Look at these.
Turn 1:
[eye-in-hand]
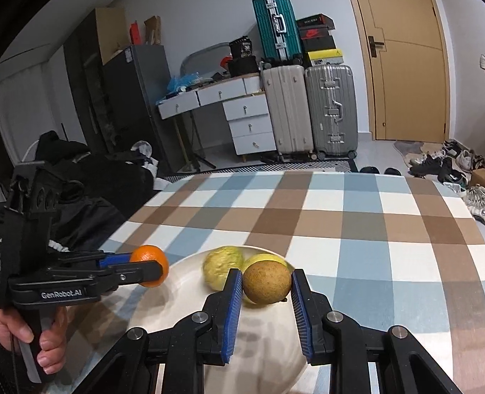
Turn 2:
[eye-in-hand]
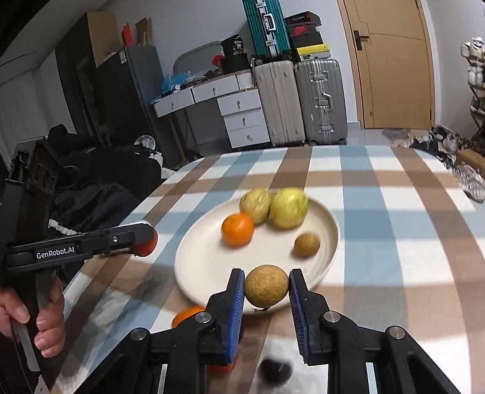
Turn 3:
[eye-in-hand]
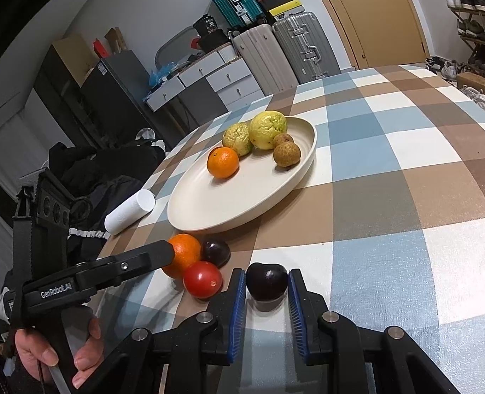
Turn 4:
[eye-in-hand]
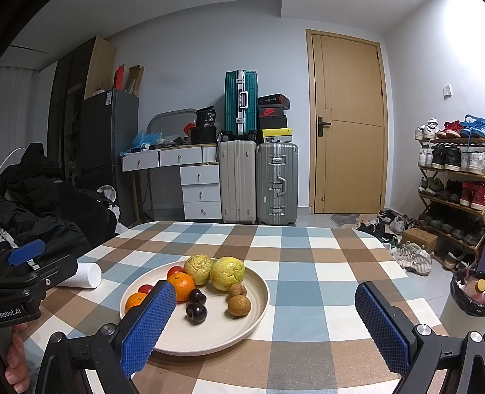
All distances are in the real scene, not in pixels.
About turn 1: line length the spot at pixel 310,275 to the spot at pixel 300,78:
153 centimetres
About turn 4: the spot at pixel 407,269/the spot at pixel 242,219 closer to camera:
the spot at pixel 407,269
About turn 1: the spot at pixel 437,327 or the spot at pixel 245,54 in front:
the spot at pixel 437,327
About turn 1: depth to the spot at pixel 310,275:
23 centimetres
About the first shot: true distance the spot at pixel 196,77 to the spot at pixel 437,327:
236 centimetres
